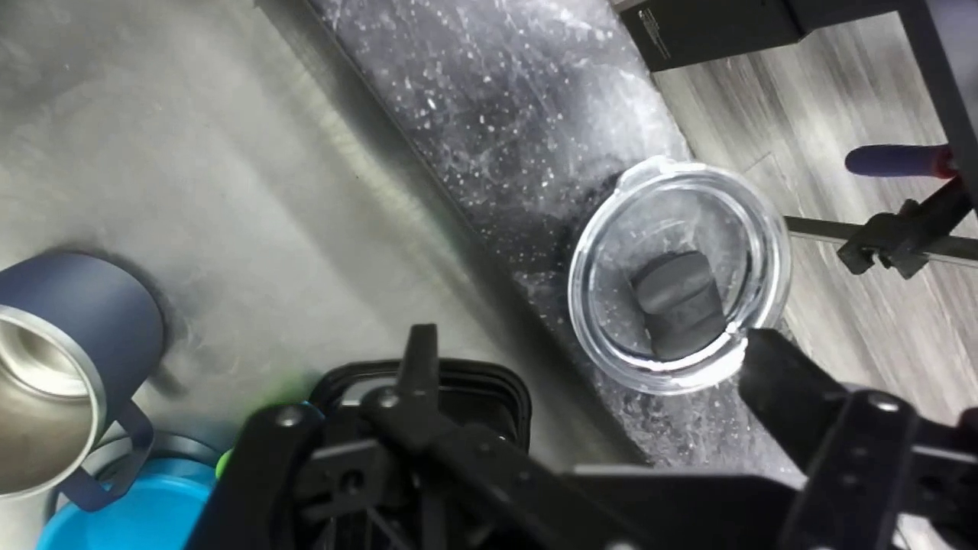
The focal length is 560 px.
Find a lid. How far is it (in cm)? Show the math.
Pixel: (681, 264)
Edges: (610, 375), (745, 180)
Size in pixels = sqrt((745 - 610)^2 + (375 - 180)^2) = 237 px
True size ≈ 8.6 cm
Distance from the camera = focal length * true size / size in pixels = 560 * 8.6 / 237 = 20.3 cm
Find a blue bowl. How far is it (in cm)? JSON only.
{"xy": [147, 522], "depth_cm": 34.9}
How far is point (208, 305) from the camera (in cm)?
33.0
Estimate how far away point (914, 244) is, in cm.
34.9
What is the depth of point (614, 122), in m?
0.203
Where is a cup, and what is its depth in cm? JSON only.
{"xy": [82, 334], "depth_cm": 26.4}
